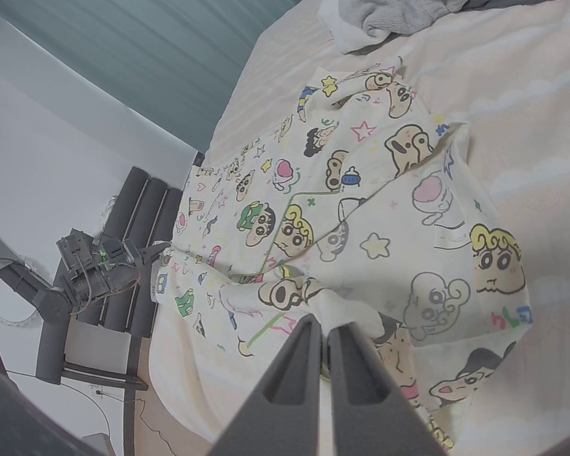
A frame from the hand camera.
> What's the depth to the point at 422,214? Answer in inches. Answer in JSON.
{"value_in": 6}
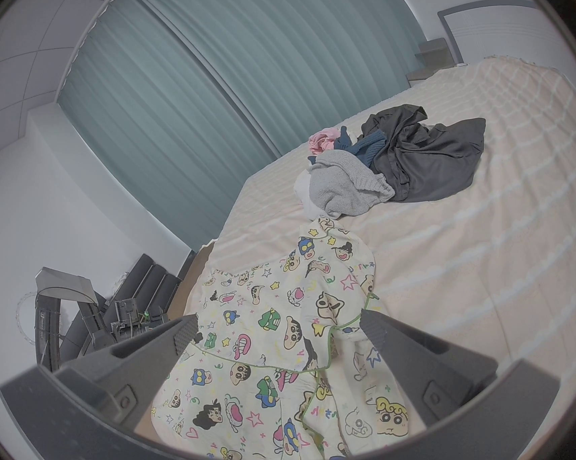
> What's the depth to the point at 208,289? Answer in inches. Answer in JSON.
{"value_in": 20}
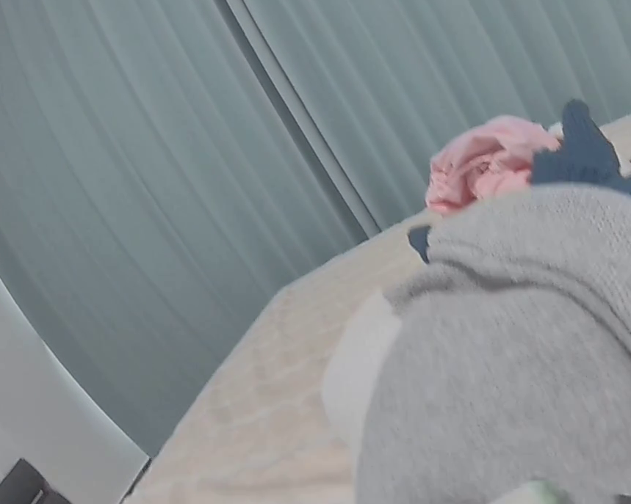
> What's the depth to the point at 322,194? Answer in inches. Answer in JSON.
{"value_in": 50}
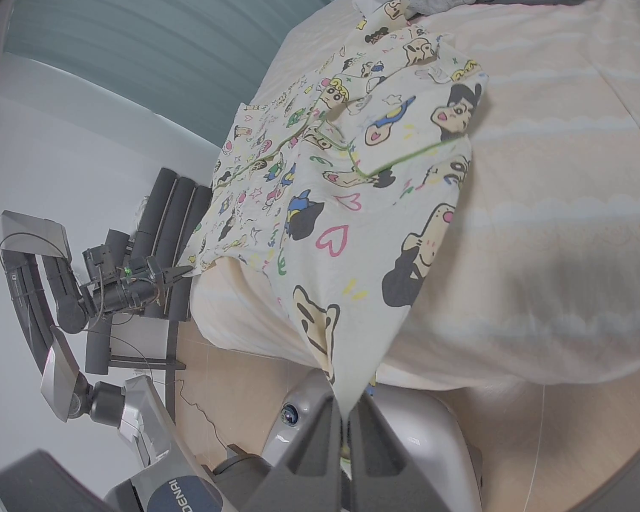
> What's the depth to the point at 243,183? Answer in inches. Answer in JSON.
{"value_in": 16}
